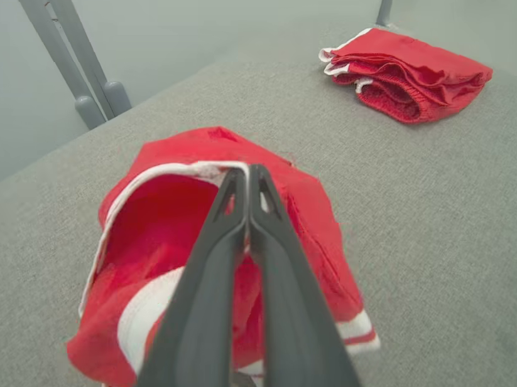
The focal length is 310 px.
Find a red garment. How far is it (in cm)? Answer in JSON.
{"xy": [418, 81], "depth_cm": 32.8}
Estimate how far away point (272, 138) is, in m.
0.342
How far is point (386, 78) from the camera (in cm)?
34.4
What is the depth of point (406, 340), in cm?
21.3
